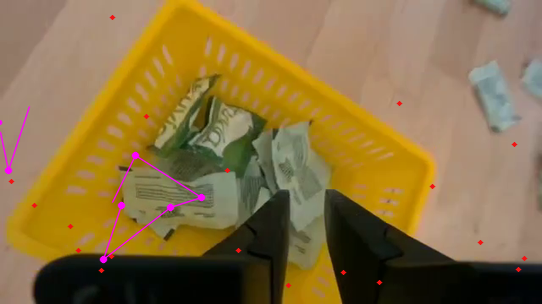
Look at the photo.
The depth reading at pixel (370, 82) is 20.7 cm.
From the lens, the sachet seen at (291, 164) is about 15.1 cm away.
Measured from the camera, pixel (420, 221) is 20.6 cm away.
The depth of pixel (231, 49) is 12.7 cm.
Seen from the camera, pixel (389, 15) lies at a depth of 22.1 cm.
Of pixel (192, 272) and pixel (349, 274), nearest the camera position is pixel (192, 272).
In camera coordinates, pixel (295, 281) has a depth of 16.0 cm.
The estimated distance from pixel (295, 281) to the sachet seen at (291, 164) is 7.0 cm.
